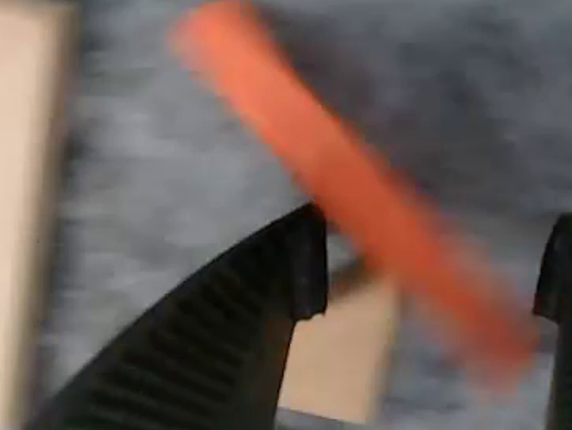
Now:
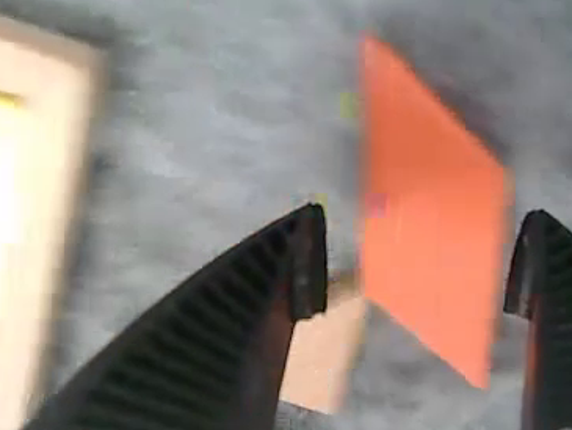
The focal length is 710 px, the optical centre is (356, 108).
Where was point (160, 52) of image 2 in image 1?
[138, 8]
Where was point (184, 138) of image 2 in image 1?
[168, 110]
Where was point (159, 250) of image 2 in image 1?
[144, 248]
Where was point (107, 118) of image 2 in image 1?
[78, 88]
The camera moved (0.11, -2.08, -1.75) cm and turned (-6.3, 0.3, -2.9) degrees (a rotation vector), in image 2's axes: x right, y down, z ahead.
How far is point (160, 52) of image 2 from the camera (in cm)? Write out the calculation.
Match in image 1: (138, 8)
Lens distortion: small
Without the rotation = (138, 8) rotated by (6.3, -0.3, 2.9) degrees = (136, -85)
Parallax in y = -85 - 52 = -137 px
Pixels from centre = -85 - 108 = -193 px
Depth = (focal length * move down - pixels from centre * move ahead) / parallax = (710 * (-2.08) - (-193) * (-1.75)) / (-137) = (-1476.8 - 337.75) / (-137) = -1814.55 / (-137) = 13.2 cm
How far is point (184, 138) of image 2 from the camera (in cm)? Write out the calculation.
Match in image 1: (168, 110)
Lens distortion: small
Without the rotation = (168, 110) rotated by (6.3, -0.3, 2.9) degrees = (165, 22)
Parallax in y = 22 - 138 = -116 px
Pixels from centre = 22 - 108 = -86 px
Depth = (focal length * move down - pixels from centre * move ahead) / parallax = (710 * (-2.08) - (-86) * (-1.75)) / (-116) = (-1476.8 - 150.5) / (-116) = -1627.3 / (-116) = 14.0 cm
